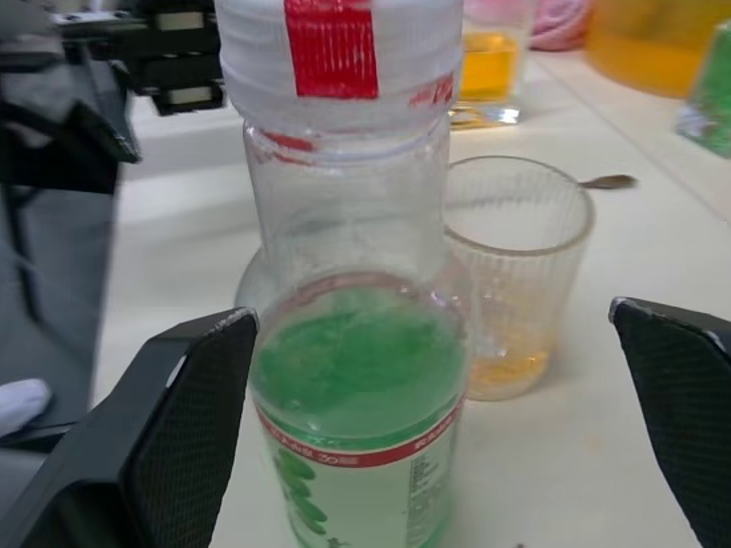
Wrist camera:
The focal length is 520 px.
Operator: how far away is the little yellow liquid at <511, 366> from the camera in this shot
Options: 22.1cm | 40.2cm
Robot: 22.1cm
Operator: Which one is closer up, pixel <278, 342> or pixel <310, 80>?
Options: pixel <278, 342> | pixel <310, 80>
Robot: pixel <310, 80>
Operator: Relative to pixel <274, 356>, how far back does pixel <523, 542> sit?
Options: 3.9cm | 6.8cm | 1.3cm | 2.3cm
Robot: 6.8cm
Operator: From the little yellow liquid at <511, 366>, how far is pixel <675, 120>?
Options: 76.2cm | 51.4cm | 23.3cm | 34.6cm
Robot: 34.6cm
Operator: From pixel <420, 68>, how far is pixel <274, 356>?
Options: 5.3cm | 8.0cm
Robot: 8.0cm
